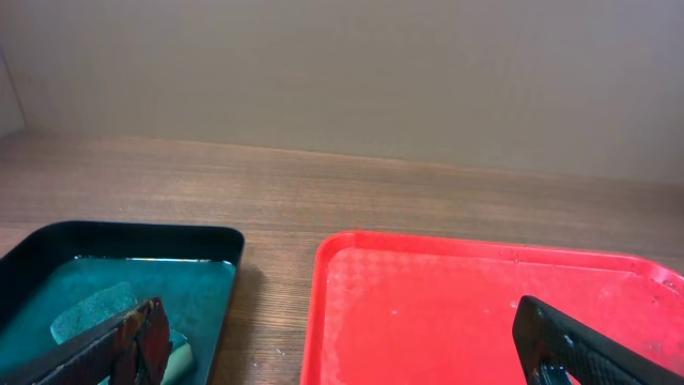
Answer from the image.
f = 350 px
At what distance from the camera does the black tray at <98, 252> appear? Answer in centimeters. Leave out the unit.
34
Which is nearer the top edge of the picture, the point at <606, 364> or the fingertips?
the fingertips
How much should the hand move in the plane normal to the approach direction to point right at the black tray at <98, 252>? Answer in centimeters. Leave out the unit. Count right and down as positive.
[-24, 13]
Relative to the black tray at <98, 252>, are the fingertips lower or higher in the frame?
lower
